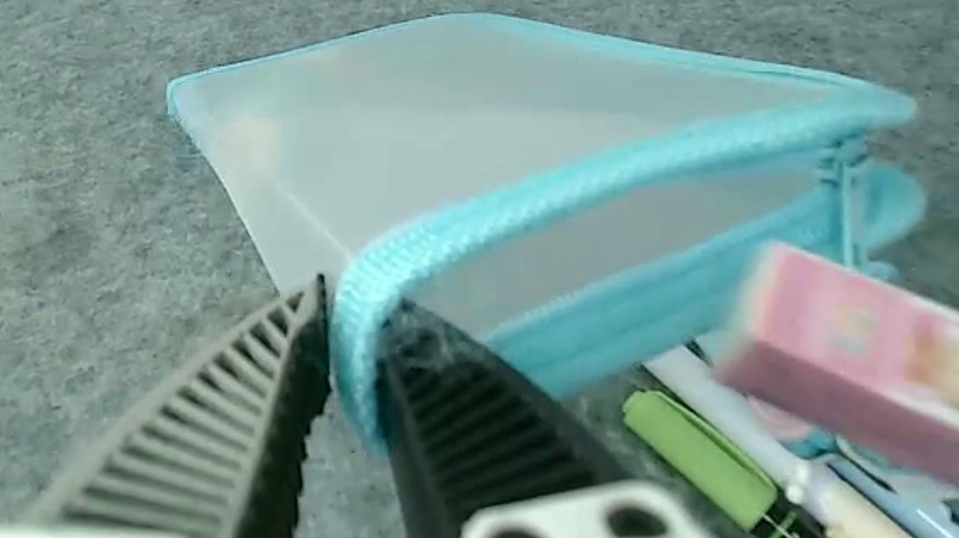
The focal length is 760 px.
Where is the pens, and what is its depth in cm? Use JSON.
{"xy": [708, 453], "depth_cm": 20.5}
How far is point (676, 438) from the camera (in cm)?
20.9
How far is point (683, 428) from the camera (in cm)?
21.1
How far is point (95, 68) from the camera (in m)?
0.362
